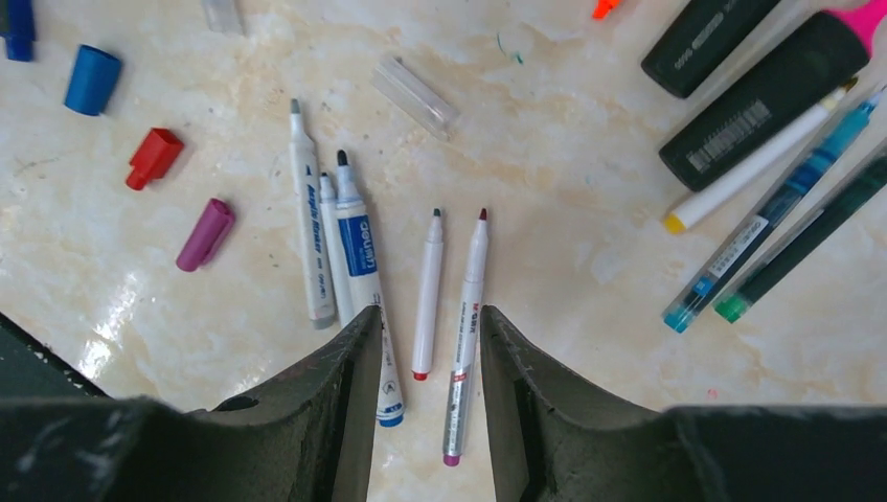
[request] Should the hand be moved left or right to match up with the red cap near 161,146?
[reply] left
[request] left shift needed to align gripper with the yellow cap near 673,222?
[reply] no
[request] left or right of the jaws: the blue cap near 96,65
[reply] left
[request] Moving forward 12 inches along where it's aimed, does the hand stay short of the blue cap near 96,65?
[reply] no
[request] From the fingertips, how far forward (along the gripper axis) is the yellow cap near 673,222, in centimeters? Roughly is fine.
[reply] 6
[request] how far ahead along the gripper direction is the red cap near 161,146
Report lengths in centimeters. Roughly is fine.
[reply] 10
